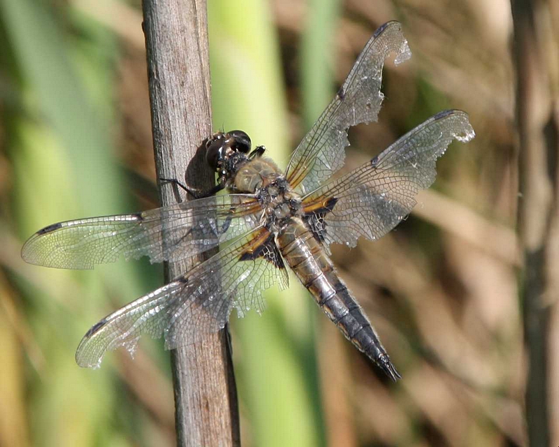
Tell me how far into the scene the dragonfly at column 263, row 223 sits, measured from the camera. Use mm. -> 144 mm.
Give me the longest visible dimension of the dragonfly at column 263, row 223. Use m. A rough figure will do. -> 0.07 m.
